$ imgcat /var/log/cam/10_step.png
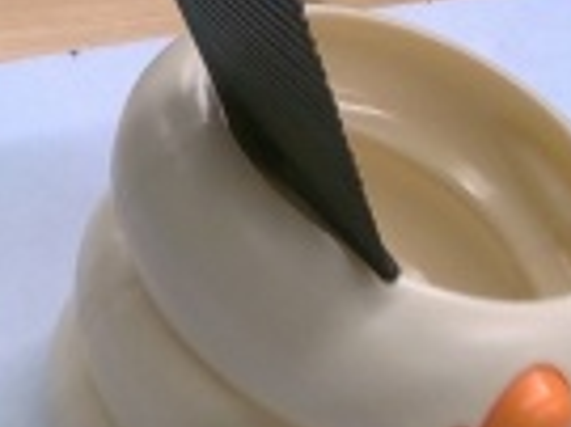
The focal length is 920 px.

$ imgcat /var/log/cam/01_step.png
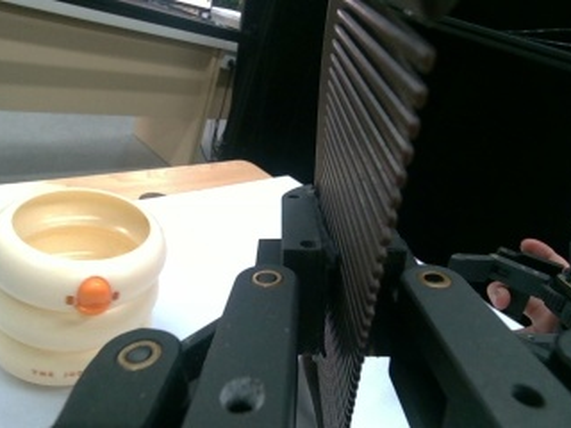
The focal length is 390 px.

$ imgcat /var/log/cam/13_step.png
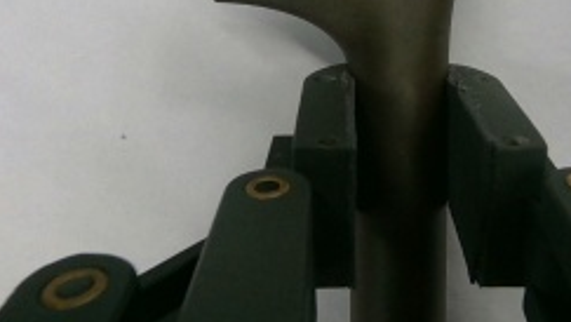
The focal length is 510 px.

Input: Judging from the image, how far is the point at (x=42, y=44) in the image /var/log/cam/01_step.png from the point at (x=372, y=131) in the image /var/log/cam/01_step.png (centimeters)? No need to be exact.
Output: 162
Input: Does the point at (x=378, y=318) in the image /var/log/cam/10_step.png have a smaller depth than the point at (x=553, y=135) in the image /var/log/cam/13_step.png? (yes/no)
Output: No
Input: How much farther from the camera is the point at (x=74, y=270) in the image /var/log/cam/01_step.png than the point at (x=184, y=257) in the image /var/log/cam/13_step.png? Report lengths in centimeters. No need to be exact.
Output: 13
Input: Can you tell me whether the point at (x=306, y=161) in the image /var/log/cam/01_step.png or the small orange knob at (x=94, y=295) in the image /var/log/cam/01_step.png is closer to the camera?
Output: small orange knob at (x=94, y=295) in the image /var/log/cam/01_step.png
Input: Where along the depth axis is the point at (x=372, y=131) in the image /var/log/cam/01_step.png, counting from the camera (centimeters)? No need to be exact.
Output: 7
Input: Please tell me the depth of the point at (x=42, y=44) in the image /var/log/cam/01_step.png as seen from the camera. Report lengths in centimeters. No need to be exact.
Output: 132
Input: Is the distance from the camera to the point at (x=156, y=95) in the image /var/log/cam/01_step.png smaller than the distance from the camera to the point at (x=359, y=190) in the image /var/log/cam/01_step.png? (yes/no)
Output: No
